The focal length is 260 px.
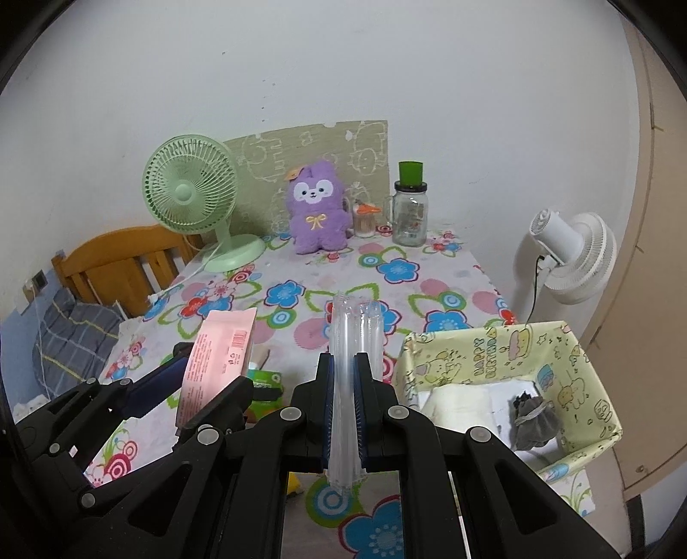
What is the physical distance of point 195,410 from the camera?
0.123 metres

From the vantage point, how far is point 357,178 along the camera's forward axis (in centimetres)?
63.6

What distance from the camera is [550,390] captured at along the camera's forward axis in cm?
22.1

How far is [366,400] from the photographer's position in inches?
3.40

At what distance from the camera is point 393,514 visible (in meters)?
0.181

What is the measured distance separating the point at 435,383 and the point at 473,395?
4.6cm

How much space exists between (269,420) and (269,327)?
0.349 metres

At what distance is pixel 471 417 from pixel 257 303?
0.389m

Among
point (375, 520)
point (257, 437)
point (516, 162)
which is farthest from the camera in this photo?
point (516, 162)

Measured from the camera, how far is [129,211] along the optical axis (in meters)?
0.649

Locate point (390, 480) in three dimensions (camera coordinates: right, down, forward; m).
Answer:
(0.049, 0.183, 0.211)

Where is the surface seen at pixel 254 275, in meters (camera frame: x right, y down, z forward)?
(-0.187, -0.040, 0.547)

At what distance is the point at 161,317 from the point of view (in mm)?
456

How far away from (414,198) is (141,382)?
552mm

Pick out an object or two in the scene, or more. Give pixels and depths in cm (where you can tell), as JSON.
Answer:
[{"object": "clear plastic packet", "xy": [354, 344]}, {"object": "grey pouch", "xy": [532, 423], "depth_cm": 18.9}, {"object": "white fan", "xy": [566, 258], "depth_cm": 53.2}, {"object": "yellow fabric bin", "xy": [506, 357], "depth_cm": 24.1}, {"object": "green pack", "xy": [265, 385], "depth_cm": 28.7}]

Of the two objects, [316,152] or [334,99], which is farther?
[316,152]

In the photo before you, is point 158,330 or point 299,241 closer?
point 158,330

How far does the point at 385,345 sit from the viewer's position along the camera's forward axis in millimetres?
358
